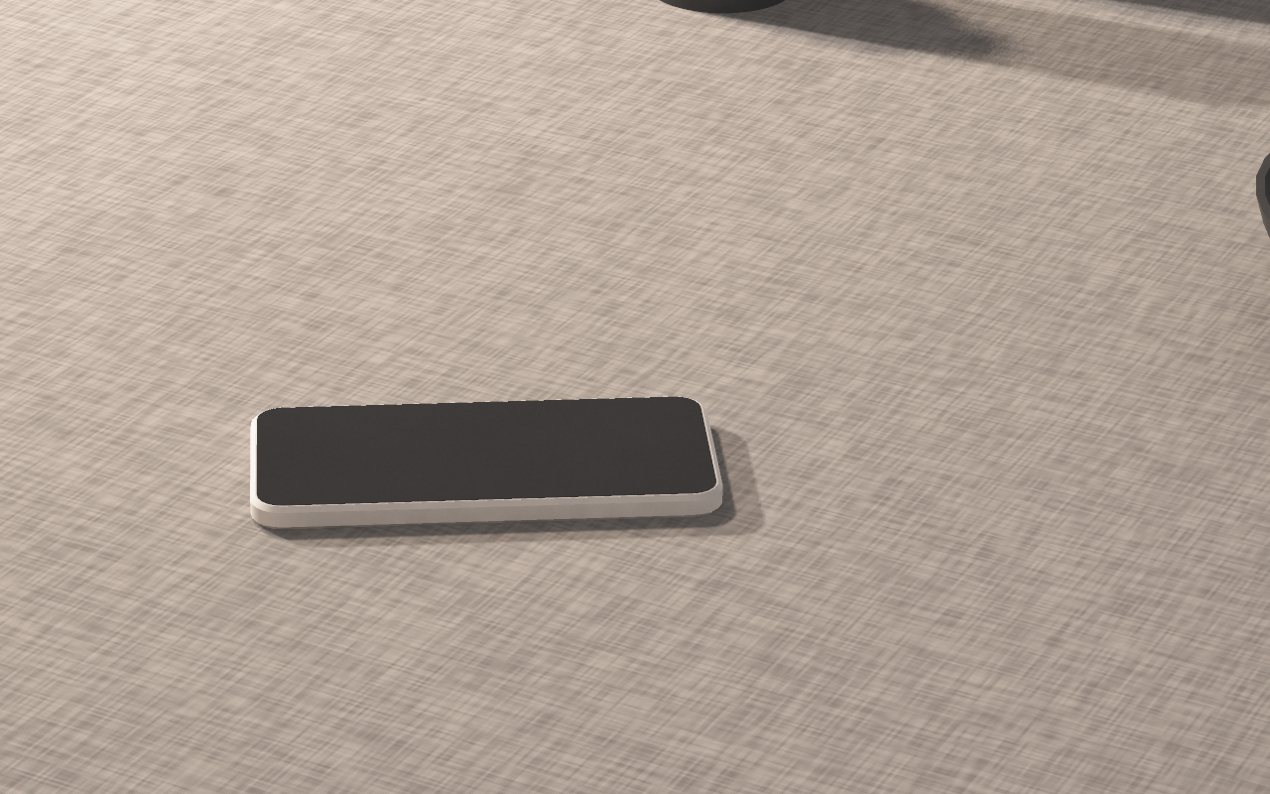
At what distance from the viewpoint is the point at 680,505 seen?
1253mm

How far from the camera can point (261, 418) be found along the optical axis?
1297 mm

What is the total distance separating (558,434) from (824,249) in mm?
186

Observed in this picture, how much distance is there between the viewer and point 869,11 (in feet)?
5.407

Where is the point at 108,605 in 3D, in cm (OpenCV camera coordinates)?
(-15.7, 6.2, 120.4)

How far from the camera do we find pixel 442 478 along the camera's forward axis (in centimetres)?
126.1

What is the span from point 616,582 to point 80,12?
0.518 metres

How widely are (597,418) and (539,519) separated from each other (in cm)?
6.0

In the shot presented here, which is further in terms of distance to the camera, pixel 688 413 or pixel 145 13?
pixel 145 13

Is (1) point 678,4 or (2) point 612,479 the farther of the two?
(1) point 678,4

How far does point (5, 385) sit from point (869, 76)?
40.8 cm

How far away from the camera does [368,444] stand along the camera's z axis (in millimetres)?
1282

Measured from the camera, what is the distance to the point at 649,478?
49.69 inches

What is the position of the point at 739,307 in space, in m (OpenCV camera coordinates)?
(0.036, -0.031, 1.394)

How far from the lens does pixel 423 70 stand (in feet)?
5.203

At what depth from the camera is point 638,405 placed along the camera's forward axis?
1.308 meters

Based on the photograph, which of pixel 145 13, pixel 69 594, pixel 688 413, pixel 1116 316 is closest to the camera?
pixel 69 594
